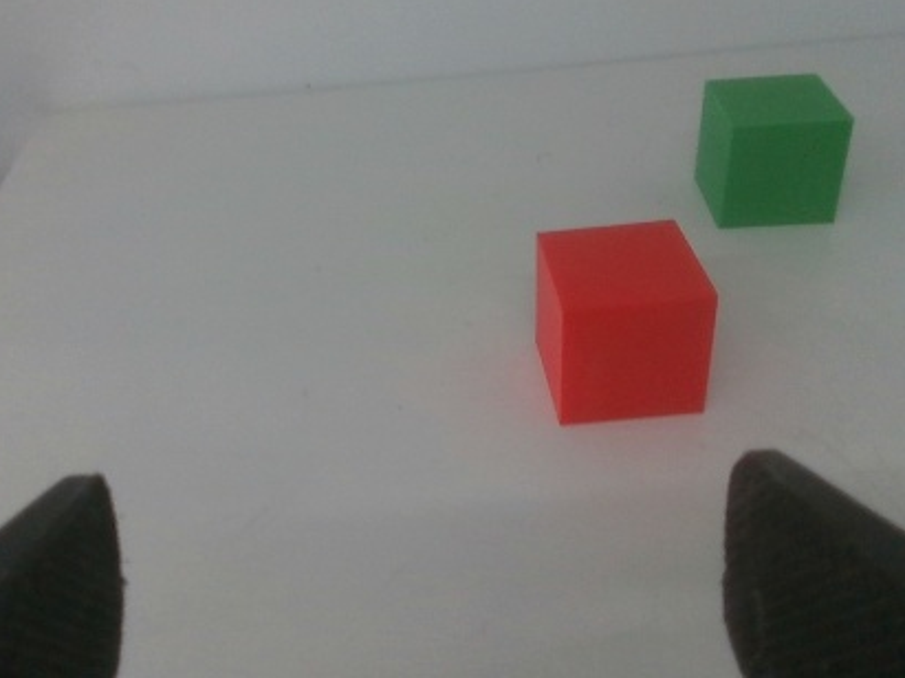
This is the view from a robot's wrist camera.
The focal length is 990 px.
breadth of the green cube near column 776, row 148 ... 7 centimeters
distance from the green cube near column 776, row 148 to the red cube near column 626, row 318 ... 16 centimeters
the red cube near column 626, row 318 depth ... 32 centimeters
